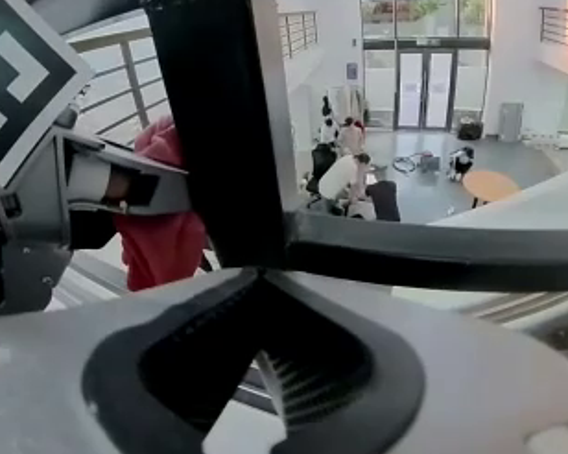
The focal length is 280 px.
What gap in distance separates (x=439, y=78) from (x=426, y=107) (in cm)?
91.5

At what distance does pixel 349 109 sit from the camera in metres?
7.01

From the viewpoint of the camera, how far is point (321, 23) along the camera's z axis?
5.85 meters

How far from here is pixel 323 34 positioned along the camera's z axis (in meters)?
6.04

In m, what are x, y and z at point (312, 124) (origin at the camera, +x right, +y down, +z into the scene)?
(0.895, -2.995, 7.866)

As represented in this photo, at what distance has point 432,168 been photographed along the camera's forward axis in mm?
5892

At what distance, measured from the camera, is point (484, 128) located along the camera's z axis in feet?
21.85

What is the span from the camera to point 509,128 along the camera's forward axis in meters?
6.28

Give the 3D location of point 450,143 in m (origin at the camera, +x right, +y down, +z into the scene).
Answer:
(4.622, -2.032, 6.840)

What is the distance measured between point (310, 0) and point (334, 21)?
0.84 metres

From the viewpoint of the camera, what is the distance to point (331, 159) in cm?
499.6

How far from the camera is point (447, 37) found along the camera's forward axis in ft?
18.15

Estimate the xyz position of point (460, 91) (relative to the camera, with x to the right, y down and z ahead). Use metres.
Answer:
(4.979, -3.386, 6.387)

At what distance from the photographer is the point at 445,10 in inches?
199.37

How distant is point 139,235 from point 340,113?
7.82 meters
